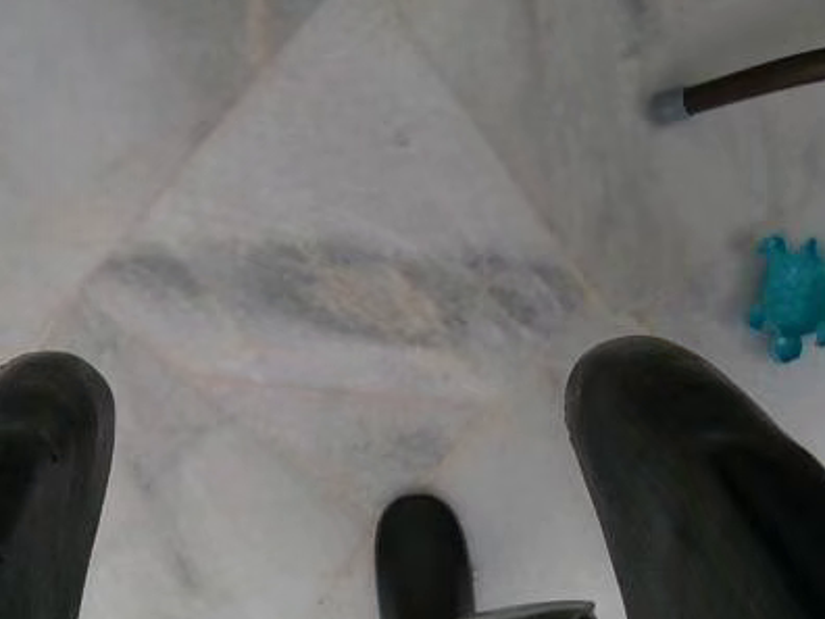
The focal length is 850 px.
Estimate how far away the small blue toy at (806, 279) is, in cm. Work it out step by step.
True size ≈ 8.8 cm
Edges: (796, 357), (813, 237)
Apparent size = √((813 − 796)² + (357 − 237)²) = 121 px
Depth = focal length × true size / apparent size = 850 × 8.8 / 121 = 61.8 cm
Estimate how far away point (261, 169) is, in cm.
68.9
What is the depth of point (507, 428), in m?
0.641
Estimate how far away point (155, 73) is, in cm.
71.0
